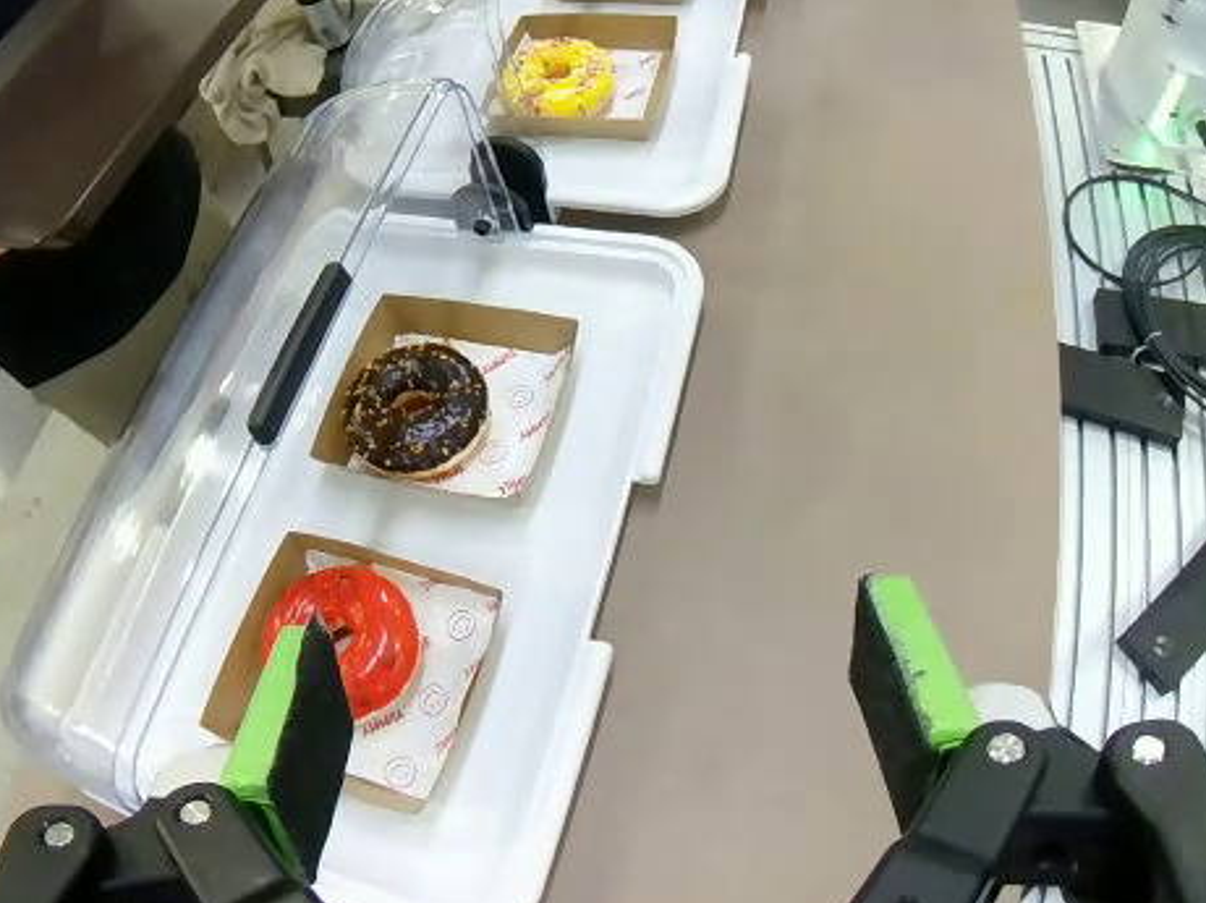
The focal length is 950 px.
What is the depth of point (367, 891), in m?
0.427
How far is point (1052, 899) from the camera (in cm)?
44.9
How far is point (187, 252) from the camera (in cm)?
95.2
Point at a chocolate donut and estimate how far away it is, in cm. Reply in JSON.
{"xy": [417, 409], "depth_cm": 58.6}
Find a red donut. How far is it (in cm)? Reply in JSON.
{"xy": [359, 603], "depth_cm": 50.8}
